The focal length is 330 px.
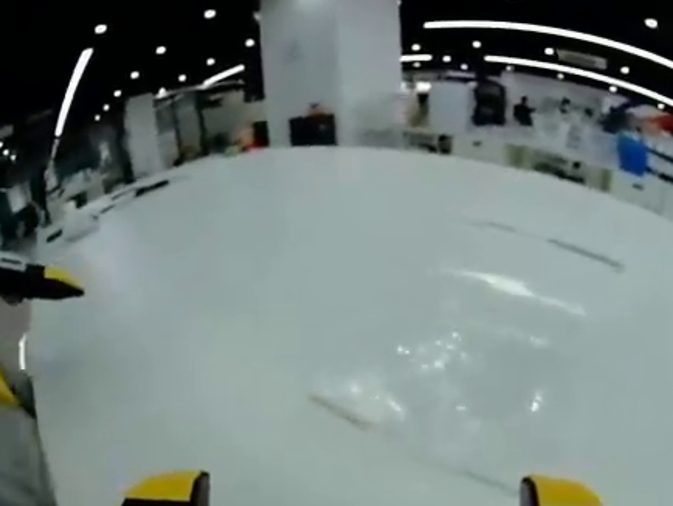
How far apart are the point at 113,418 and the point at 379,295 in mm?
285

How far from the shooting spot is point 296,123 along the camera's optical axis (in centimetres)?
268.3

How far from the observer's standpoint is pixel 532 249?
0.480 m

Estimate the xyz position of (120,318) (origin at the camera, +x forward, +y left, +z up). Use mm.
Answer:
(326, 261, -65)

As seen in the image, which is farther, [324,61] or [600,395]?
[324,61]

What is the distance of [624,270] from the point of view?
16.31 inches

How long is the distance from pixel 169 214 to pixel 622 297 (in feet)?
3.137

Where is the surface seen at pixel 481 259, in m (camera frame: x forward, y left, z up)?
(0.433, -0.204, -0.004)

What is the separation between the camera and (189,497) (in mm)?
69

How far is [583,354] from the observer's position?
234mm

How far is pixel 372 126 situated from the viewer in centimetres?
281.0

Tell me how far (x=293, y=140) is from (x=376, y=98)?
837 millimetres

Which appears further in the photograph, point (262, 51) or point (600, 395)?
point (262, 51)

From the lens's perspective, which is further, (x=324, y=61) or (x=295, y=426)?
(x=324, y=61)

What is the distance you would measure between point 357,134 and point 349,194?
2128 millimetres

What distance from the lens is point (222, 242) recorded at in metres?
0.531

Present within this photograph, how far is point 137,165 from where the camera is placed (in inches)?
161.34

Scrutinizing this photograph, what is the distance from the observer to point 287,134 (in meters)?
2.837

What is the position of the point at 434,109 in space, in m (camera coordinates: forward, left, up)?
(2.293, -0.723, 1.144)

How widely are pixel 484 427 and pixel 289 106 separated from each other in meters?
2.990

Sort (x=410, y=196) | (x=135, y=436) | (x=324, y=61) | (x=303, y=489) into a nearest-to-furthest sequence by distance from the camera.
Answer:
(x=303, y=489)
(x=135, y=436)
(x=410, y=196)
(x=324, y=61)

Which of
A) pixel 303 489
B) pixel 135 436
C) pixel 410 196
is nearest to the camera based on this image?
pixel 303 489

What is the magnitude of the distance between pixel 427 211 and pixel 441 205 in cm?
7.4
